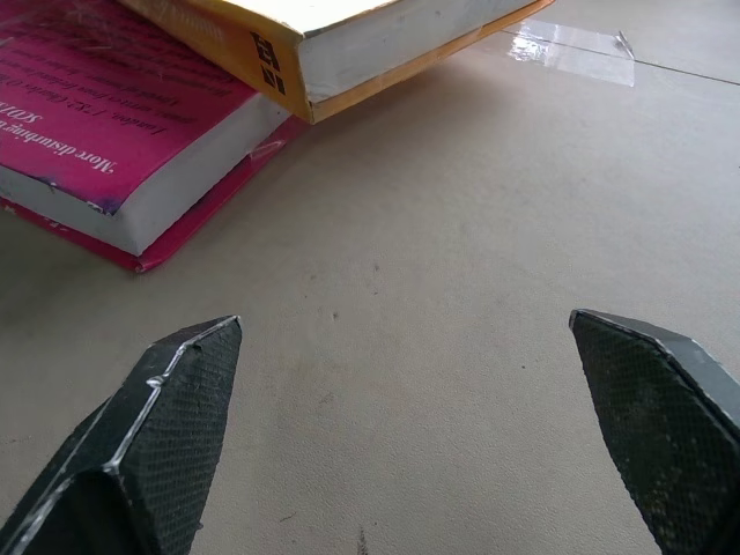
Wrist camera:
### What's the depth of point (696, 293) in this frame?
15.7 cm

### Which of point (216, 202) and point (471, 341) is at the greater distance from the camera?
Point (216, 202)

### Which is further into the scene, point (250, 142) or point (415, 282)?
Point (250, 142)

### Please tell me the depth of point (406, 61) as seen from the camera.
17.6 cm

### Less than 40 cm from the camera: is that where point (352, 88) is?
Yes

